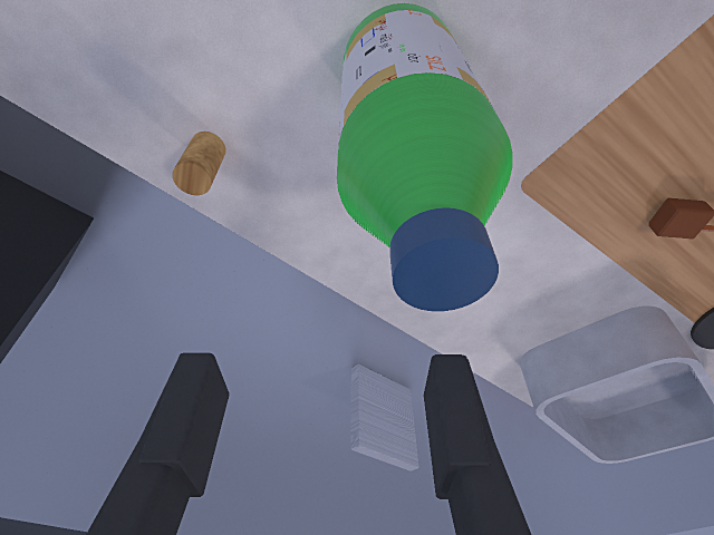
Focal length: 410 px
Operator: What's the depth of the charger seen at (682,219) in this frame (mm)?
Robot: Approximately 296 mm.
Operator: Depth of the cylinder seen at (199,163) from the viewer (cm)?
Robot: Approximately 24.1 cm.
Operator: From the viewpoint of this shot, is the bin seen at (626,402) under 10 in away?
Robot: No.
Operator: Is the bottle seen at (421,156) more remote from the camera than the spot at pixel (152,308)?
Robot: No.
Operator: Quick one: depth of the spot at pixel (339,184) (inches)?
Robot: Approximately 6.1 in.
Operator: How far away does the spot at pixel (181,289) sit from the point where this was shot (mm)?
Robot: Approximately 1388 mm.
